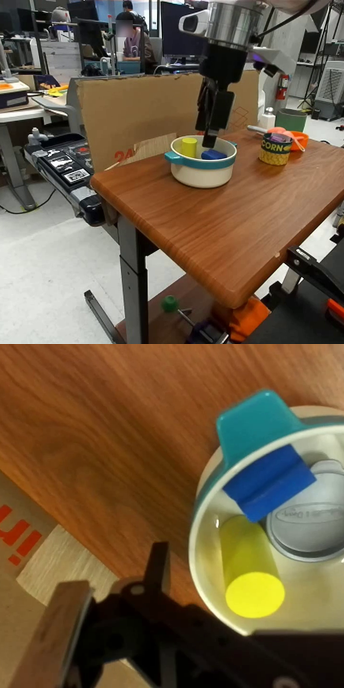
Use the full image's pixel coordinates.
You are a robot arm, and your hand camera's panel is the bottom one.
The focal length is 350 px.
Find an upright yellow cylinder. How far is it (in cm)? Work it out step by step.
Pixel: (249, 559)
Edge pixels: (222, 569), (275, 564)
Span in the image = √((275 - 222)² + (569 - 564)²) = 53 px
Real span ≈ 2.8 cm
Depth = focal length · real span / span in the image = 350 · 2.8 / 53 = 18.5 cm
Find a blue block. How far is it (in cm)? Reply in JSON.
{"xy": [271, 482], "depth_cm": 17.0}
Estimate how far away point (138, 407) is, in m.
0.197
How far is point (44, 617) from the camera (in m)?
0.100
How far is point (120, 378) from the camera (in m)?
0.190
